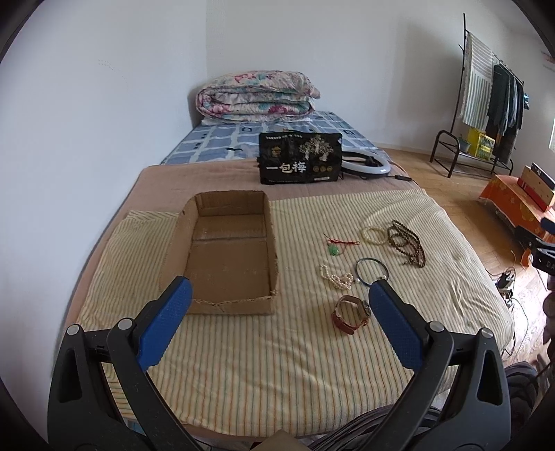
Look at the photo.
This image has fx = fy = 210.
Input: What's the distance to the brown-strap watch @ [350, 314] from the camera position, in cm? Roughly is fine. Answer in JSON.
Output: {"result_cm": 30}
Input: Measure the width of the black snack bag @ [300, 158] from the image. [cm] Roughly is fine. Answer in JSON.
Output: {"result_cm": 15}
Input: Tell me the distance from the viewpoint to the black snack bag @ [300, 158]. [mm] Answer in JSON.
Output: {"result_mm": 576}
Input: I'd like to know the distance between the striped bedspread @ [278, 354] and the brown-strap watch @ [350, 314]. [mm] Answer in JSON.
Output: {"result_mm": 131}
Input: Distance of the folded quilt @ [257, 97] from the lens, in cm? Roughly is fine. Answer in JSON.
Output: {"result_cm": 112}
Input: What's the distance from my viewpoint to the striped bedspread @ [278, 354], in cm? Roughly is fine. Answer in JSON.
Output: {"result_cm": 26}
